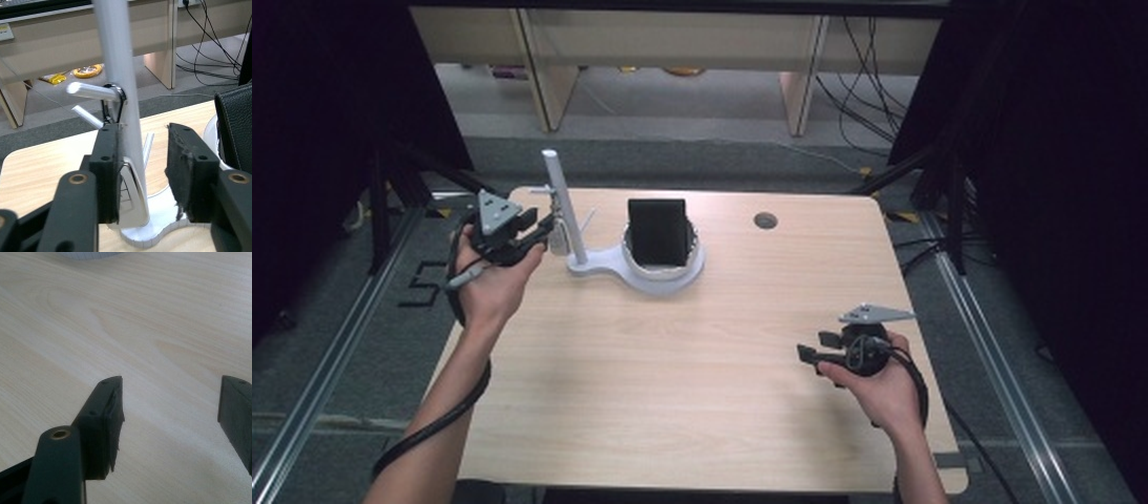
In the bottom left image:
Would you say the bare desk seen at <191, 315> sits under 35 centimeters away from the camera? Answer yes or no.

Yes.

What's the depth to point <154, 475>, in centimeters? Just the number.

14.4

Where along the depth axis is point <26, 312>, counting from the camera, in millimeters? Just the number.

270

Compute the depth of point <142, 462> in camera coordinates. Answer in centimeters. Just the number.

15.0

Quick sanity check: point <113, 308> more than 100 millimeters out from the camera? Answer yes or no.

Yes.

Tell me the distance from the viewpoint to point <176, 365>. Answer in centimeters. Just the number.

17.9

